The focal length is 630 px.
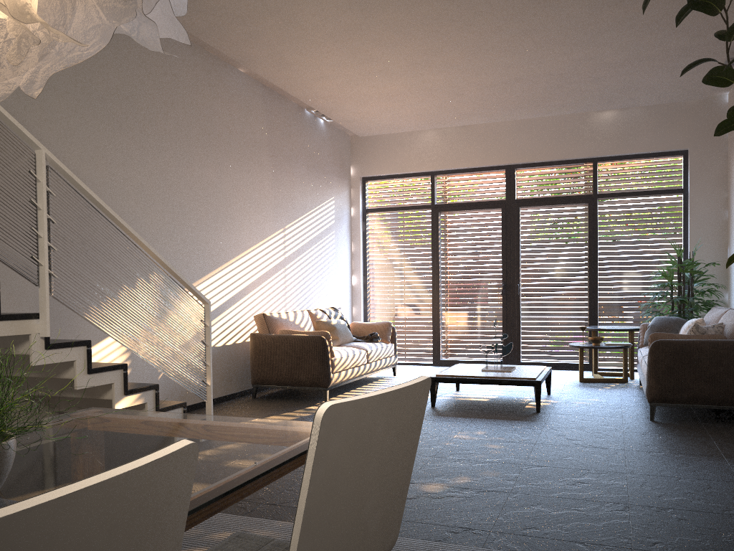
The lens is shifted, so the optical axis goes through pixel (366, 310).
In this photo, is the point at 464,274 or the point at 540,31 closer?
the point at 540,31

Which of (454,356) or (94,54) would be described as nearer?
(94,54)

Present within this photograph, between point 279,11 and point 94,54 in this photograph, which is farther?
point 279,11

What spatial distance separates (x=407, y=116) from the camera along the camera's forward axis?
8.35m

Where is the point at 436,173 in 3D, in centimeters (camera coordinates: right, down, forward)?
(103, -204, 945)

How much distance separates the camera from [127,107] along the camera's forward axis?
17.4 feet

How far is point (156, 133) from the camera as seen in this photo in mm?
5636

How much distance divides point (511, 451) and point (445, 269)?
17.7 ft

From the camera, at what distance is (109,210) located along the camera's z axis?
3797 millimetres

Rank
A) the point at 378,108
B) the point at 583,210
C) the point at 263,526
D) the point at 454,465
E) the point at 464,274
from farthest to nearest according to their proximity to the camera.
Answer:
the point at 464,274, the point at 583,210, the point at 378,108, the point at 454,465, the point at 263,526

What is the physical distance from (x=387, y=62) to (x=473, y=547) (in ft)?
16.7

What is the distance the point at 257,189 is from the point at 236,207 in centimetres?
51

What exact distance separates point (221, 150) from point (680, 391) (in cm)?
489

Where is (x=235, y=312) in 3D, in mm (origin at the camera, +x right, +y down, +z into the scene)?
(-1411, 21, 6808)

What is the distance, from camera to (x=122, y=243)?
12.9ft

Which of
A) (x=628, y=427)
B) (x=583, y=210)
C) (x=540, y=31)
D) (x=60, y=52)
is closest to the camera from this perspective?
(x=60, y=52)

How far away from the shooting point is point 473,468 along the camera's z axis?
13.0 feet

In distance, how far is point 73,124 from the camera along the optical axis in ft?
15.6

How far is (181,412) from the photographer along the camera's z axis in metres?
4.54

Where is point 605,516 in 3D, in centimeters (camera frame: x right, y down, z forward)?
(116, 100, 309)

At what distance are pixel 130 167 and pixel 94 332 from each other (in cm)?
143

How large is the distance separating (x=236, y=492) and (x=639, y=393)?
20.6 ft

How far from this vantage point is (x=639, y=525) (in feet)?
9.75
